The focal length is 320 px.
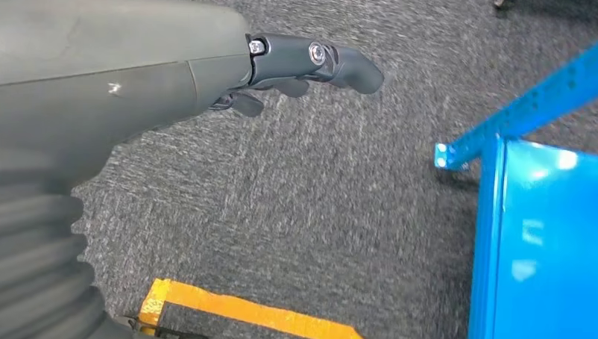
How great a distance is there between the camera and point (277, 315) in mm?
559

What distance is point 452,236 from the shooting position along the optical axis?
1.963 ft

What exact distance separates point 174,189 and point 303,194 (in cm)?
23.9

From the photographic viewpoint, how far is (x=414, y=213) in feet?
1.984

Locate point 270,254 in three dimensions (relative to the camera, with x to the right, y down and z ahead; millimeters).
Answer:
(-52, 153, 581)

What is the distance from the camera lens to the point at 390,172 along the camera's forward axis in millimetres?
620

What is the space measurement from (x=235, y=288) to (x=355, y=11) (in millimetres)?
612

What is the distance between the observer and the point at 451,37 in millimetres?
688

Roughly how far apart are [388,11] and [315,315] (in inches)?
25.14

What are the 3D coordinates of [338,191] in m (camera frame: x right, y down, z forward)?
(0.074, 0.041, 0.608)

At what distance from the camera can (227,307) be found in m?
0.559

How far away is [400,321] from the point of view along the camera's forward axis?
56.5 cm

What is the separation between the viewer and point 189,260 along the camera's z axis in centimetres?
57.3

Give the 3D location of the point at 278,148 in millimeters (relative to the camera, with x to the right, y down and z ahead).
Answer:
(-40, -41, 623)

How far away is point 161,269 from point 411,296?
44.7cm

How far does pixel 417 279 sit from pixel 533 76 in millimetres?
504

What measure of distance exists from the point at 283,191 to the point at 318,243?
11.5 cm

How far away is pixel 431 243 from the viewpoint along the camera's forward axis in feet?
1.951
